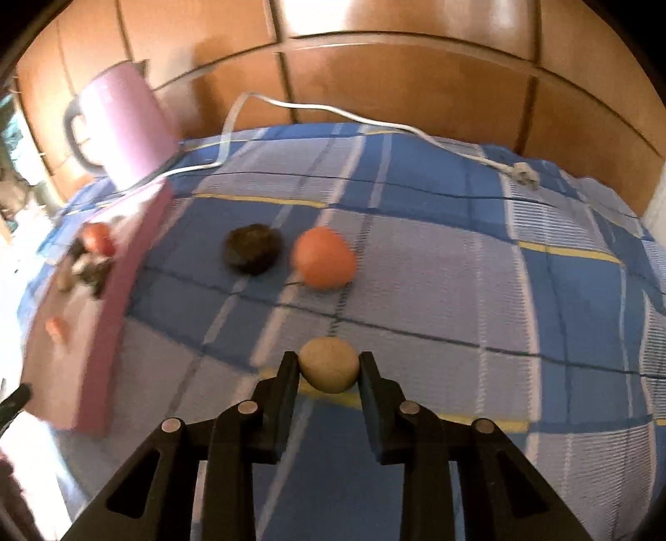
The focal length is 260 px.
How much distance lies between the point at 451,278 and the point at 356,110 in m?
0.331

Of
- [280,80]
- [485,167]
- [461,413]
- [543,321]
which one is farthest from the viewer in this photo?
[280,80]

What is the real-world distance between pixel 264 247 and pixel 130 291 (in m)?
0.139

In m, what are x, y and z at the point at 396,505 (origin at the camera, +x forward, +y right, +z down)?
(0.090, 0.034, 0.106)

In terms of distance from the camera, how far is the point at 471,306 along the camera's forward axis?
6.07 inches

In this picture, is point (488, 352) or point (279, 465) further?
point (488, 352)

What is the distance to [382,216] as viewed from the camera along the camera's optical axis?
0.213 m

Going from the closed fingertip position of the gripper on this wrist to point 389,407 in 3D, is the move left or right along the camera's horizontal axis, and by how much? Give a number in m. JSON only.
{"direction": "right", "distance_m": 0.019}

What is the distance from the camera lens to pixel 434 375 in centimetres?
13.1

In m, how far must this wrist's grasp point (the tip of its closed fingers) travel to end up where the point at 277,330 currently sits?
0.046

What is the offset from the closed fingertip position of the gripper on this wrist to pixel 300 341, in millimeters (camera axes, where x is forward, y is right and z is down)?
(24, -18, -6)

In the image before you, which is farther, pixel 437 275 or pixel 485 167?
pixel 485 167

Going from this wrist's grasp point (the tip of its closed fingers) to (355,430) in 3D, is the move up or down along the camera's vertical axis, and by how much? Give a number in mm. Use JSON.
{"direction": "down", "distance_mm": 36}

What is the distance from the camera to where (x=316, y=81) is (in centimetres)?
31.1

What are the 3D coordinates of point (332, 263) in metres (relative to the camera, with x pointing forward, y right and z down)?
(0.149, 0.002, -0.016)

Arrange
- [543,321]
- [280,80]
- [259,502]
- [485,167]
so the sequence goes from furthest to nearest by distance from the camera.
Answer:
[280,80], [485,167], [543,321], [259,502]

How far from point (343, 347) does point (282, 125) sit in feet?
1.438

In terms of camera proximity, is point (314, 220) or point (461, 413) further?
point (314, 220)

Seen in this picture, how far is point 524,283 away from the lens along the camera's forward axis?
158 mm

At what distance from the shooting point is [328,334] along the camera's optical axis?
0.154 metres

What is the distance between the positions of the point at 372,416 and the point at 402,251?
0.138 metres

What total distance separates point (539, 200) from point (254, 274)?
0.894ft

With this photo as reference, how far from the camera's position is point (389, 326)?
6.04 inches

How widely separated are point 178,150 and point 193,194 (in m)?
0.193

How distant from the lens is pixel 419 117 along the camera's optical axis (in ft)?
1.037

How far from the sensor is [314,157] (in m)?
0.287

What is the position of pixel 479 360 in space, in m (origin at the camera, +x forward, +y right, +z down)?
(0.132, 0.091, 0.042)
